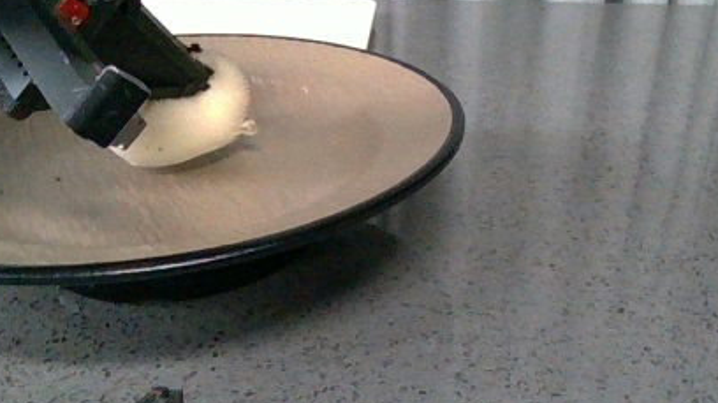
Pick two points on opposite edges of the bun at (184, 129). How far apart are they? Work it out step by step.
True span ≈ 5.6 cm
Edge pixels: (141, 166), (245, 79)
Apparent span = sqrt((245 - 141)^2 + (166 - 79)^2) = 136 px
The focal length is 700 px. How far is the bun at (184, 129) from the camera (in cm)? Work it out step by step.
Depth = focal length * true span / apparent span = 700 * 5.6 / 136 = 28.8 cm
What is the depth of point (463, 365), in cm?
21.6
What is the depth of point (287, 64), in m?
0.343
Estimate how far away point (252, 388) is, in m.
0.207
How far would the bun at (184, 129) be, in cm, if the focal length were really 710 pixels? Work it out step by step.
Depth = focal length * true span / apparent span = 710 * 5.6 / 136 = 29.2 cm
